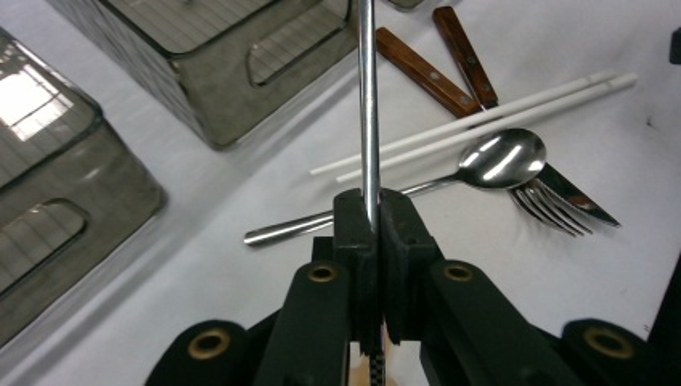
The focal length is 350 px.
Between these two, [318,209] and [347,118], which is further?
[347,118]

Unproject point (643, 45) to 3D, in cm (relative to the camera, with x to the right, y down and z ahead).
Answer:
(24.7, -12.0, 28.3)

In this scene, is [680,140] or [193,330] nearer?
[193,330]

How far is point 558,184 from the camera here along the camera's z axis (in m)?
0.210

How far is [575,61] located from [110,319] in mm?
355

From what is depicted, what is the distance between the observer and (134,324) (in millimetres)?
172

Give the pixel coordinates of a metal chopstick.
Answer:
[367, 105]

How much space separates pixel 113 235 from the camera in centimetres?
17.7

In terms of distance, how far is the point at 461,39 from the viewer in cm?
26.0

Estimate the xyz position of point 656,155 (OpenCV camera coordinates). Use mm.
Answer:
(213, -26, 234)

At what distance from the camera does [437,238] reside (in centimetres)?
19.9

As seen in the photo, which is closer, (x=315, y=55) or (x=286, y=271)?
(x=286, y=271)

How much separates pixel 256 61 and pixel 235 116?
0.035m

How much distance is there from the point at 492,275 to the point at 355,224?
136 mm

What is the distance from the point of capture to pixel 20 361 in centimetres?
16.2

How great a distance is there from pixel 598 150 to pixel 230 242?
0.245 meters

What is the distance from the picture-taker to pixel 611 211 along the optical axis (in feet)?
0.698

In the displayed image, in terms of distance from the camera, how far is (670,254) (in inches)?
7.92
